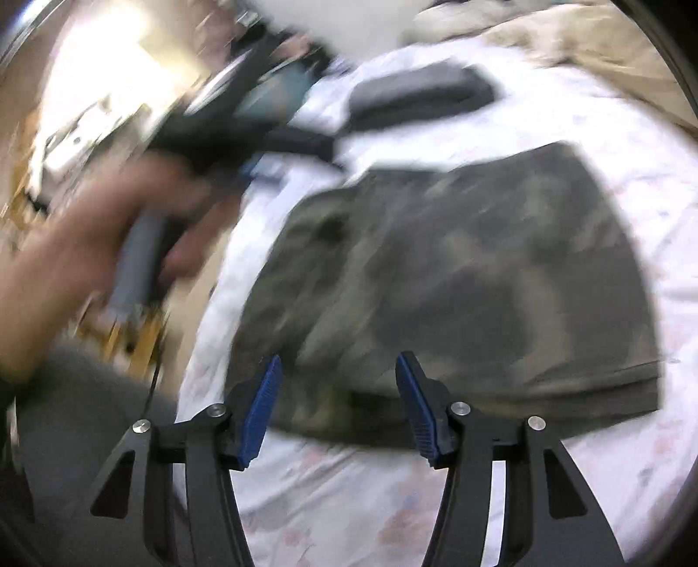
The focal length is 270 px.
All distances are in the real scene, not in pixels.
Operator: Distance between the spot at pixel 550,363 and the spot at pixel 295,311 please
A rough figure will do.
Robot: 10 inches
Operator: Judging from the image, how far is the spot at pixel 352,307 from the spot at pixel 210,416? A rough figure will do.
Robot: 8 inches
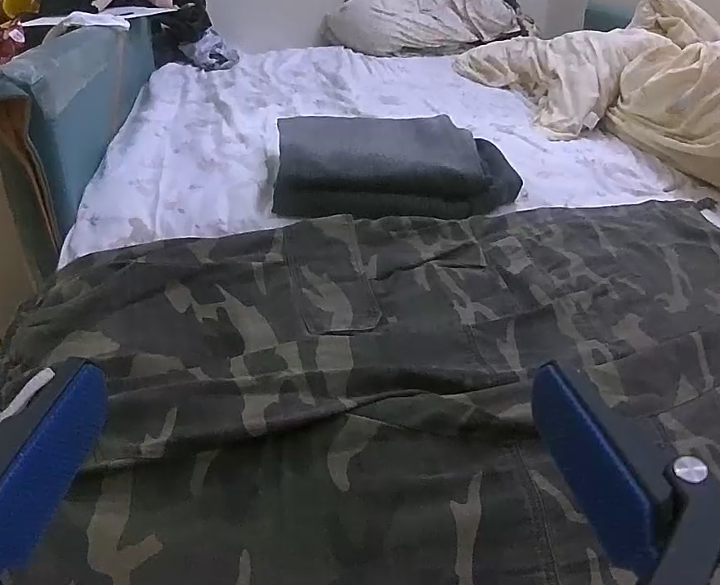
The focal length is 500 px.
Operator: Distance between the spot at pixel 217,341 and the spot at pixel 580,462 please
A rough figure will do.
Robot: 15 inches
Operator: Judging from the image, how far is the spot at pixel 400,346 from the spot at pixel 400,365? A rough figure will do.
Robot: 1 inch
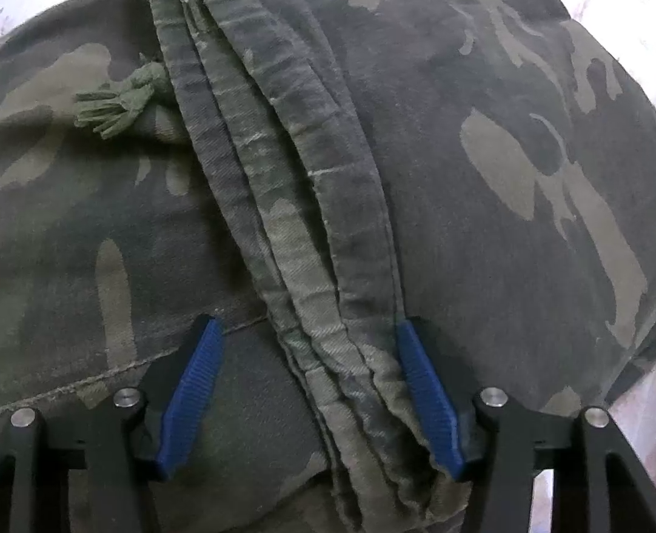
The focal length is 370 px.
Operator: Distance between the spot at pixel 542,298 and the spot at pixel 307,304 please
A rough figure will do.
Robot: 4 inches
Operator: Judging from the image, how far is the spot at pixel 130,225 from the spot at pixel 282,254? A rough figure will do.
Robot: 2 inches
